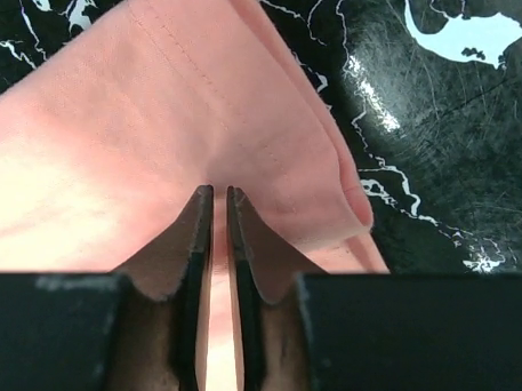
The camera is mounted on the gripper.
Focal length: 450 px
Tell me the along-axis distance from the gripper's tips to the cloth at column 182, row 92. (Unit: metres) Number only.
0.020
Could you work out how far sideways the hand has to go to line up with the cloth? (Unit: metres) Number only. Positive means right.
-0.011
